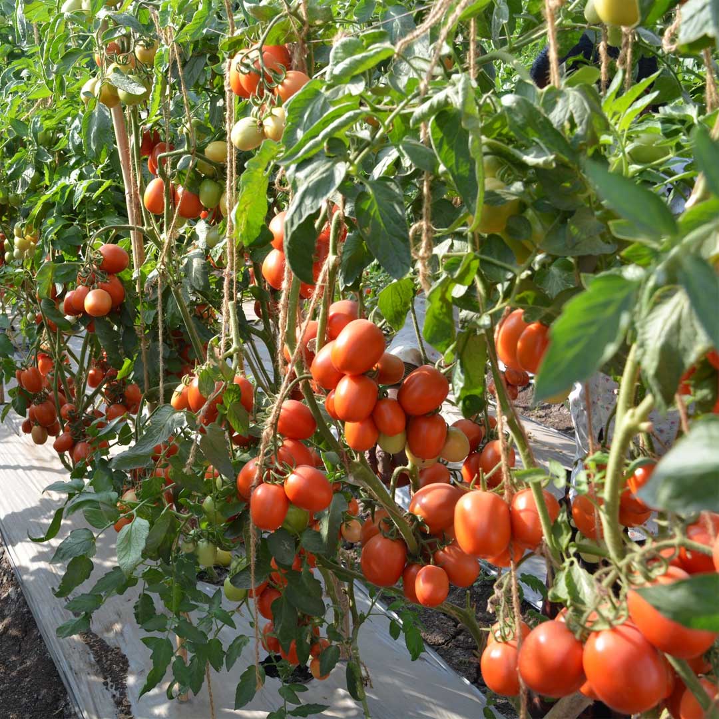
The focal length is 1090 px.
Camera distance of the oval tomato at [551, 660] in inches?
About 32.6 inches.
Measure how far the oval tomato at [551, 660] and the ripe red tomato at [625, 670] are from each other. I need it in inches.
About 2.7 inches.
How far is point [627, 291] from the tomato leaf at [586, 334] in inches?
About 1.5 inches.
